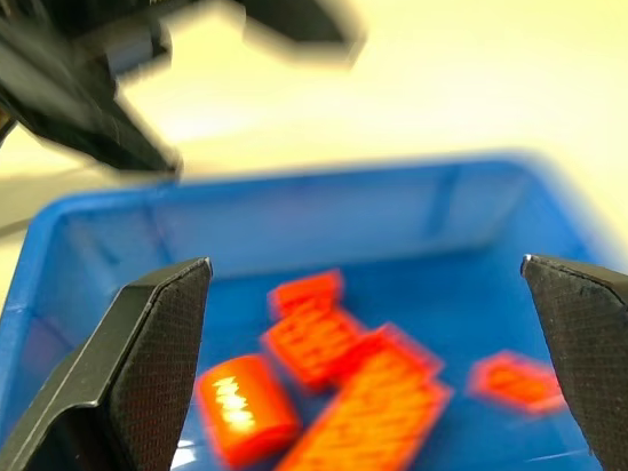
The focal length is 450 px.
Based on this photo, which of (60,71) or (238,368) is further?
(238,368)

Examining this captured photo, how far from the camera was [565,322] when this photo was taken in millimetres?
88

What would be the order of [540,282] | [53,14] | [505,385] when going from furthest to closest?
[505,385], [53,14], [540,282]

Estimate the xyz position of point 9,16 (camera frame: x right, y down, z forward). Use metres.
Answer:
(-0.085, -0.062, 0.123)

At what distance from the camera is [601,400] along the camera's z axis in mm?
76

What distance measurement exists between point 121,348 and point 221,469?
13.2 cm

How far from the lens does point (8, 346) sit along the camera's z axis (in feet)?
0.483

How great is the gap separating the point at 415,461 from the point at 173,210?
14.8 centimetres

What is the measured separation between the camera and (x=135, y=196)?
0.200 meters

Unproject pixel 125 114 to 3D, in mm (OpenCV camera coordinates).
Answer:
(-49, -31, 114)

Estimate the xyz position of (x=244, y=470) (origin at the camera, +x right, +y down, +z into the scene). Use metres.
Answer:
(-0.027, 0.090, 0.170)

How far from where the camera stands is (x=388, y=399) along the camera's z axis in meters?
0.171

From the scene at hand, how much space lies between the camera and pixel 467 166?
0.217 metres

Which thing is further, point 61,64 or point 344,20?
point 344,20

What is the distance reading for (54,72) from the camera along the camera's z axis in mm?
114

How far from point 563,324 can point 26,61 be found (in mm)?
142

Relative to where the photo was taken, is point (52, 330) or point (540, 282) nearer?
point (540, 282)

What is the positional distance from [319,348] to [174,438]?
121mm

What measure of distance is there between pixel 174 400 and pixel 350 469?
0.101 metres

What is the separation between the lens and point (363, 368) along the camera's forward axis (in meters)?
0.184

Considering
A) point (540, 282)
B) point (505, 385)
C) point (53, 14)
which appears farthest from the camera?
point (505, 385)

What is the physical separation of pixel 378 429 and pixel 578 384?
0.095m

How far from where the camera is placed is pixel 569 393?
0.087 meters
